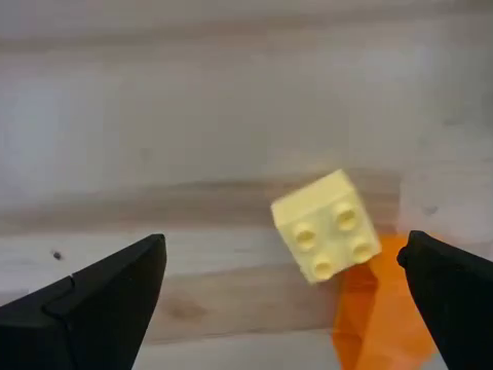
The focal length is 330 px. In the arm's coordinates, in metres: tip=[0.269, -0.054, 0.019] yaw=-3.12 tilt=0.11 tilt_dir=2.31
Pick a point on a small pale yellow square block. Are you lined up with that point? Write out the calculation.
Small pale yellow square block: pixel (323, 221)
Spot straight below the gripper: (279, 228)
Gap right in the picture ~ 0.016 m
Gap up in the picture ~ 0.003 m
Picture right, in the arm's axes = (cos(yaw), sin(yaw)) = (cos(-3.12), sin(-3.12)) = (-1.000, -0.022)
Picture up, in the arm's axes = (-sin(yaw), cos(yaw)) = (0.022, -1.000)
Move = gap right * picture right + gap up * picture up = 0.016 * (-1.000, -0.022) + 0.003 * (0.022, -1.000) = (-0.016, -0.003) m
Target = tip + move = (0.269, -0.054) + (-0.016, -0.003) = (0.253, -0.057) m
Distance to move = sqrt((-0.016)**2 + (-0.003)**2) = 0.016 m
Lined up (within 0.02 m)? 0.016 < 0.02, so yes
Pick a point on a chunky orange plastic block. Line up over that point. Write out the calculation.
Chunky orange plastic block: pixel (381, 337)
Spot straight below the gripper: (279, 228)
Gap right in the picture ~ 0.039 m
Gap up in the picture ~ -0.044 m
Picture right, in the arm's axes = (cos(yaw), sin(yaw)) = (cos(-3.12), sin(-3.12)) = (-1.000, -0.022)
Picture up, in the arm's axes = (-sin(yaw), cos(yaw)) = (0.022, -1.000)
Move = gap right * picture right + gap up * picture up = 0.039 * (-1.000, -0.022) + (-0.044) * (0.022, -1.000) = (-0.040, 0.043) m
Target = tip + move = (0.269, -0.054) + (-0.040, 0.043) = (0.229, -0.011) m
Distance to move = sqrt((-0.040)**2 + 0.043**2) = 0.059 m
Already lined up (within 0.02 m)? 0.059 >= 0.02, so no
